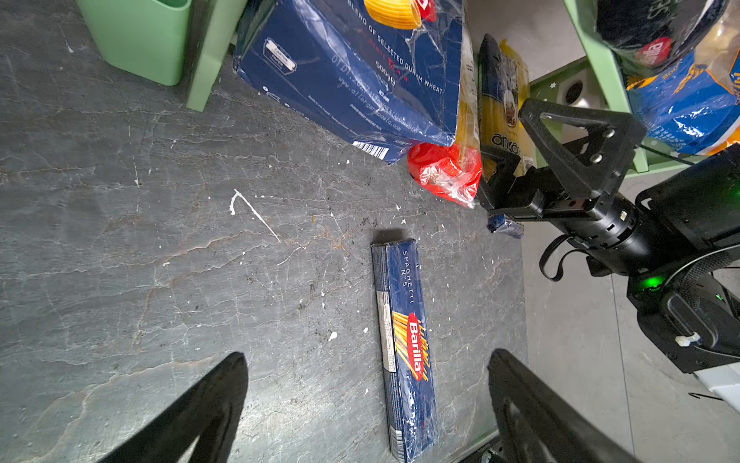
Where does the long narrow pasta box at [402, 317] sit laterally compared with the fingertips? Reply in plain English.
Answer: The left/right gap between the gripper fingers and the long narrow pasta box at [402, 317] measures 4.8 cm to the right.
What is the depth gap between the gripper fingertips and the long narrow pasta box at [402, 317], along the approach direction only? Reply in plain English.
Answer: The along-axis distance from the fingertips to the long narrow pasta box at [402, 317] works out to 19.6 cm.
